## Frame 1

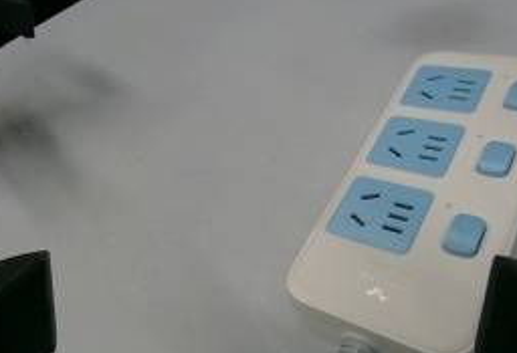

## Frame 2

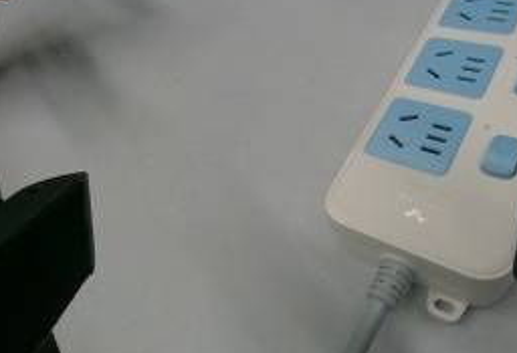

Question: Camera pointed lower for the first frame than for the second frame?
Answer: no

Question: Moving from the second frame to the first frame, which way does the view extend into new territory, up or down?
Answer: up

